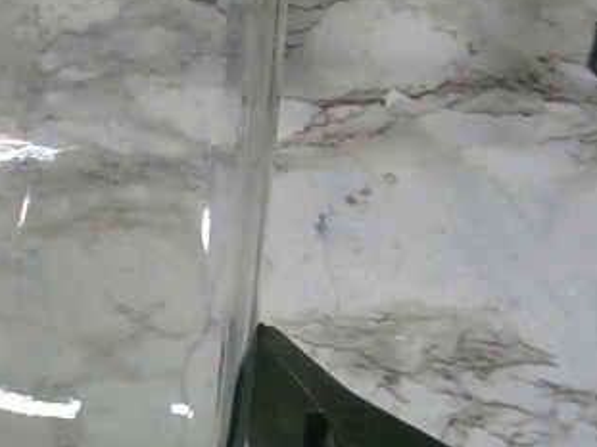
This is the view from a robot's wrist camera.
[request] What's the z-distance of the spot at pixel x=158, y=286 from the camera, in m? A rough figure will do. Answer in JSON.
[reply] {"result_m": 0.13}
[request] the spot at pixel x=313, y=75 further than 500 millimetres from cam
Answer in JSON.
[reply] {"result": false}
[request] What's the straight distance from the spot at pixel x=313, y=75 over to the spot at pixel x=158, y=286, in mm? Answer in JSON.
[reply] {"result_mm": 272}
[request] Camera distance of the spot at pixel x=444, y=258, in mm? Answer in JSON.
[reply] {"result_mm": 380}
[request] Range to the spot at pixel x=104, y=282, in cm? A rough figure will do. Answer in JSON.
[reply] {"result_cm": 13}
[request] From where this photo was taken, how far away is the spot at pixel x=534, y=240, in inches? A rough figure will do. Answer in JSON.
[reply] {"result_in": 15}
